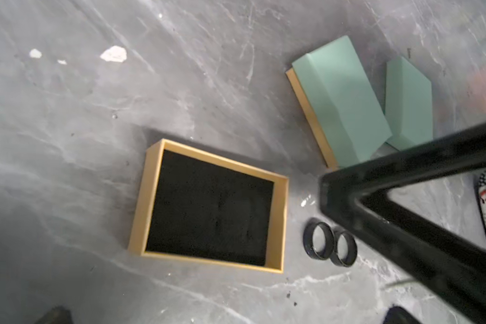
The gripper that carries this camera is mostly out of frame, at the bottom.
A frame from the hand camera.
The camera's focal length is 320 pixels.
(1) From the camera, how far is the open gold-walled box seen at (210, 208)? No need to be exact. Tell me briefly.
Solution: Estimated at 163 mm.
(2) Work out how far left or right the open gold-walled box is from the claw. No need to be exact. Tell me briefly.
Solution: 12 mm left, more or less.
